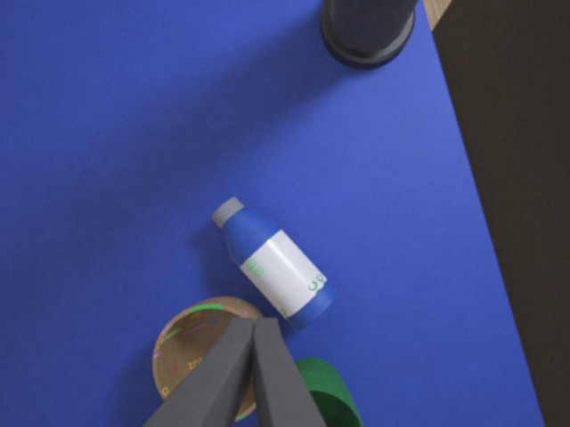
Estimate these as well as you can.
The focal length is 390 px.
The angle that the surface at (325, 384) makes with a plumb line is 3°.
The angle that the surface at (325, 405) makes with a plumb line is 90°.
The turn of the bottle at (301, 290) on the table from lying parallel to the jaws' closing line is 46°.
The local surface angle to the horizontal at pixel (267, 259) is 3°.
